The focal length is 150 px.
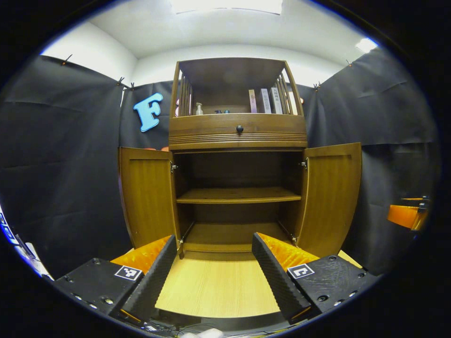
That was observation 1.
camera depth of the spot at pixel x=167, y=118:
97.4 cm
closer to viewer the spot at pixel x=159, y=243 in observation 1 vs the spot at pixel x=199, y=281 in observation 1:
The spot at pixel x=159, y=243 in observation 1
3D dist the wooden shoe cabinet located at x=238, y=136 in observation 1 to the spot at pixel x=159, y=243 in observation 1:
47.4 cm
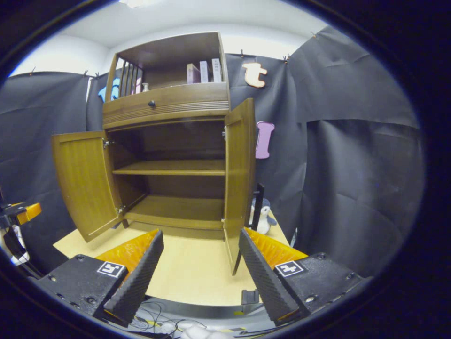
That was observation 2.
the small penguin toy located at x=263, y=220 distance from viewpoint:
64.6 cm
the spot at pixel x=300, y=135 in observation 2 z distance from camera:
105.9 cm
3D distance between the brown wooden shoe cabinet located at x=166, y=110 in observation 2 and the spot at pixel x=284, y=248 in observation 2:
57.1 cm
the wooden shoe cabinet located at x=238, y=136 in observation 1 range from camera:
52.4 cm
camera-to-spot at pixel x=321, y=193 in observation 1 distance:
41.8 cm
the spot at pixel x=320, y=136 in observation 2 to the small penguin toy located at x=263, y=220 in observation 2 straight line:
67.4 cm
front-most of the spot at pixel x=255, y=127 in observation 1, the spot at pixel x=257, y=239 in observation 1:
The spot at pixel x=257, y=239 in observation 1
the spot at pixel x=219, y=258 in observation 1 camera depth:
60.9 cm
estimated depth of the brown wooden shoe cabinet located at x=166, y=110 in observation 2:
48.8 cm
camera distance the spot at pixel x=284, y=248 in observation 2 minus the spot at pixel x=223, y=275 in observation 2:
-32.7 cm
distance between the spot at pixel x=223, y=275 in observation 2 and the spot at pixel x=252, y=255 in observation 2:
48.5 cm
